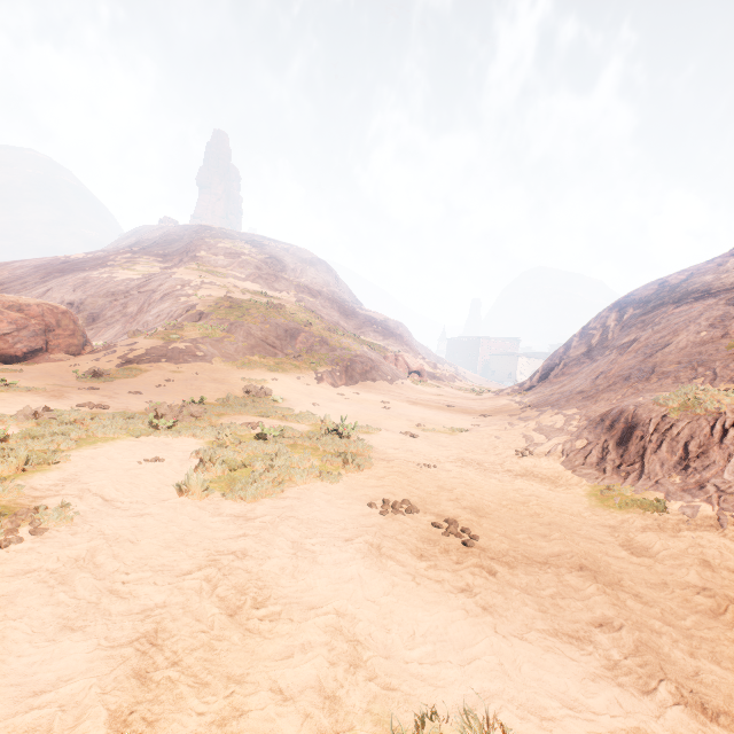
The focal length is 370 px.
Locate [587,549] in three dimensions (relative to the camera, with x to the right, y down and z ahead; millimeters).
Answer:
(3201, 2652, 5320)

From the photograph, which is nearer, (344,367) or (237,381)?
(237,381)

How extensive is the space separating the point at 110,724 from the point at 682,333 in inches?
813

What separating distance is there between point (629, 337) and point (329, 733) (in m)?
25.8

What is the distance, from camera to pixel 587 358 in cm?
2622

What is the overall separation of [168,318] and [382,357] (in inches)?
786

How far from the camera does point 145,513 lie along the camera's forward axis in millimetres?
4953

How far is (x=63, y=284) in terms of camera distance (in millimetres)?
42312

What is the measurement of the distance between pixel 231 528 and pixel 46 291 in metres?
52.7

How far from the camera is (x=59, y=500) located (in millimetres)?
4984

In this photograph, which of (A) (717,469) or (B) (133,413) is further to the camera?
(B) (133,413)

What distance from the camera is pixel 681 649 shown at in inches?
138

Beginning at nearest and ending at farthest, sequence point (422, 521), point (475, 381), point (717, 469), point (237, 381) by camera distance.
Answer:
point (422, 521) → point (717, 469) → point (237, 381) → point (475, 381)

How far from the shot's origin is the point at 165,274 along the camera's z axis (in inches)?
1646

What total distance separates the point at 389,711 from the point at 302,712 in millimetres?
596

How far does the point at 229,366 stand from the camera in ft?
72.3

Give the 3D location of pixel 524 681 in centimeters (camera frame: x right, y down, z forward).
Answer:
(125, 249, 291)

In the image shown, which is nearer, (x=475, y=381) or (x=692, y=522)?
(x=692, y=522)

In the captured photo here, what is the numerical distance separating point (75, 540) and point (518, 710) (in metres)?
4.66

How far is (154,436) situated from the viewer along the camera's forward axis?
8633 millimetres

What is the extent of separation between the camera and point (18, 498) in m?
4.90

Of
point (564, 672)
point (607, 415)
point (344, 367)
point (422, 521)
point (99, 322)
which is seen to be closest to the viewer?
point (564, 672)

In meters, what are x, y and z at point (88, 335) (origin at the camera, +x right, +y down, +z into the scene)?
(-26.33, -2.99, 34.75)
